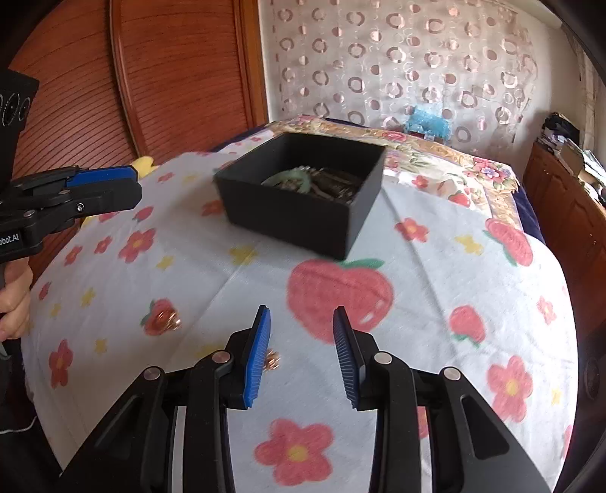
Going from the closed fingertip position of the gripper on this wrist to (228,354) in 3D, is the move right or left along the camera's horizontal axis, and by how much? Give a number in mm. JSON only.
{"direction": "left", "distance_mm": 28}

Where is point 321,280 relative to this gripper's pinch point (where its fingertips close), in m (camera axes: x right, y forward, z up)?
(0.013, 0.046, 0.018)

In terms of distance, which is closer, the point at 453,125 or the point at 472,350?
the point at 472,350

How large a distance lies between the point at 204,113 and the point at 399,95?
4.822 feet

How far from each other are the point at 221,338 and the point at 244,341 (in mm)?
68

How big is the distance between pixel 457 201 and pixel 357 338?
0.627 m

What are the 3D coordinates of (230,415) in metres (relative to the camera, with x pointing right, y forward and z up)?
(-0.042, 0.110, -0.094)

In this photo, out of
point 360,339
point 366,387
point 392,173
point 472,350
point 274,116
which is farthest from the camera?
point 274,116

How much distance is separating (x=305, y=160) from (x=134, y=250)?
228 mm

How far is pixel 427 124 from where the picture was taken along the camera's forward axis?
141.9 centimetres

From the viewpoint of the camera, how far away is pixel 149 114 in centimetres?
63.3

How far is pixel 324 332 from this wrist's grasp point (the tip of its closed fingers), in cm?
2.5

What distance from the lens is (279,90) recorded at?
178.6 cm

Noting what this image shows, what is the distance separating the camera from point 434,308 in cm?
14.9

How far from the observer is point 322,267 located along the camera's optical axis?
0.183 meters

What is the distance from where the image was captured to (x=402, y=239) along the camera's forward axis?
19.9 cm

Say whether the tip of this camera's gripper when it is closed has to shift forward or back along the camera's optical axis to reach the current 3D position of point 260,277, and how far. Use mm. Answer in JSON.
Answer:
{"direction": "forward", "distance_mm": 51}

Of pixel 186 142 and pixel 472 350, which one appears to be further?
pixel 186 142

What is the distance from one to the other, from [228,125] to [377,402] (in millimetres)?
1296

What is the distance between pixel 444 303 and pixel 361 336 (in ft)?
0.334

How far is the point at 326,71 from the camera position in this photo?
150.2 cm

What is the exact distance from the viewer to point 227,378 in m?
0.069

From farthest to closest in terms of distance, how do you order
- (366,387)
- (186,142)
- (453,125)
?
(453,125) > (186,142) > (366,387)

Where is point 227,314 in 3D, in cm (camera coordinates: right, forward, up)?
(-5.3, 15.9, -4.2)

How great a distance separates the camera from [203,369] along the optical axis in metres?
0.068

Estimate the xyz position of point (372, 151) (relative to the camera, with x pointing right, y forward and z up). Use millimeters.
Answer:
(75, 221, 109)

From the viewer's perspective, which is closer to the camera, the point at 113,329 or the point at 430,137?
the point at 113,329
